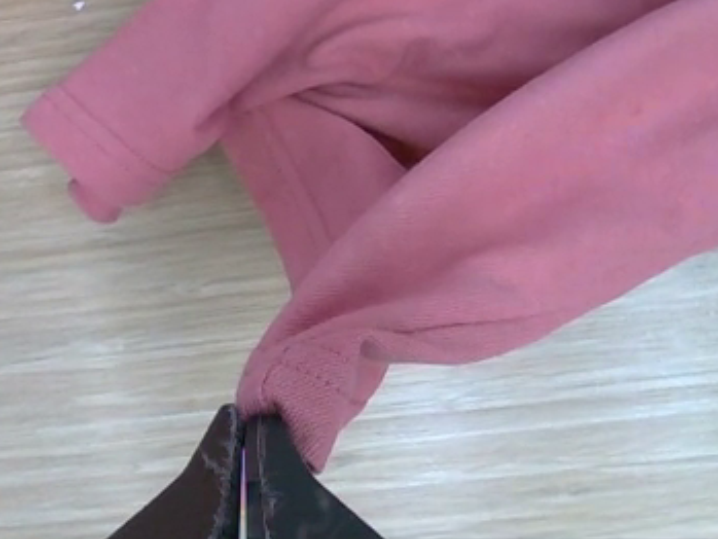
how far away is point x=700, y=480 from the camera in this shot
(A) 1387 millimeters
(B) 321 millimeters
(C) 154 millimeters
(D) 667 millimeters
B
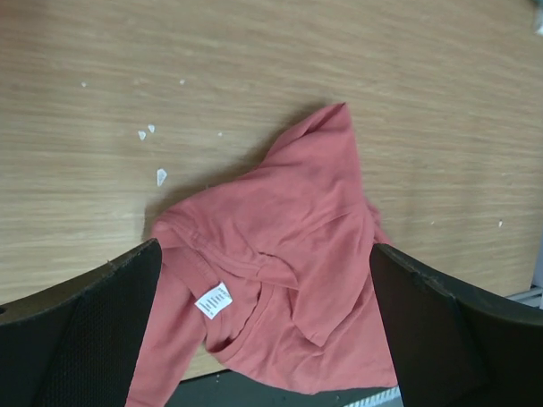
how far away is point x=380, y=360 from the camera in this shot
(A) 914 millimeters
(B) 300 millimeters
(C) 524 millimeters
C
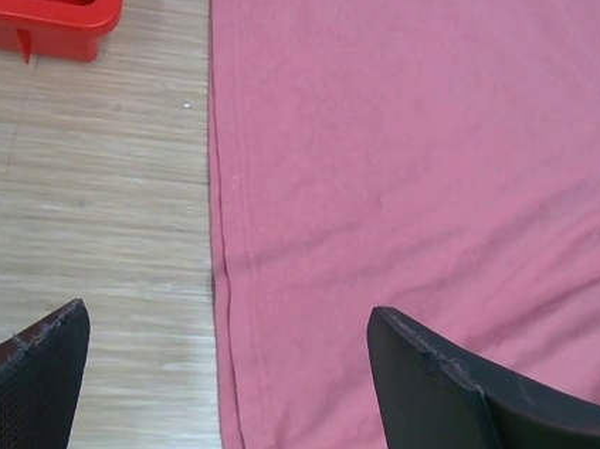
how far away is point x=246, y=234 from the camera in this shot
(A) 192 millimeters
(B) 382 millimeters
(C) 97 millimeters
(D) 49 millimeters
B
